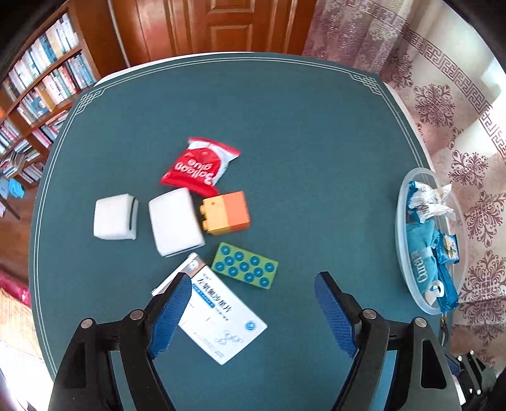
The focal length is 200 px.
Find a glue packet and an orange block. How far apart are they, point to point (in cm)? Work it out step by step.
Glue packet: at (197, 170), depth ≈ 19.3 cm
Orange block: at (225, 213), depth ≈ 17.6 cm
Offset in the image plane ≈ 5.6 cm
Depth offset = 19.3 − 17.6 = 1.7 cm
Total distance = √(offset in the image plane² + depth offset²) = √(5.6² + 1.7²) = 5.9 cm
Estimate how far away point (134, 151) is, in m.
0.22
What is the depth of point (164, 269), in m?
0.19
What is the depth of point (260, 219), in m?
0.21
